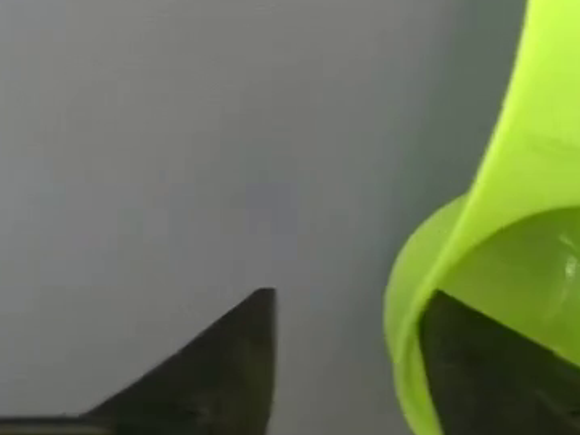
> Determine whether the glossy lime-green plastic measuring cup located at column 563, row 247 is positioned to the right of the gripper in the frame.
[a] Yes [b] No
a
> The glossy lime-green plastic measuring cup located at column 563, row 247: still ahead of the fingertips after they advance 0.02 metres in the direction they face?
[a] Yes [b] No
b
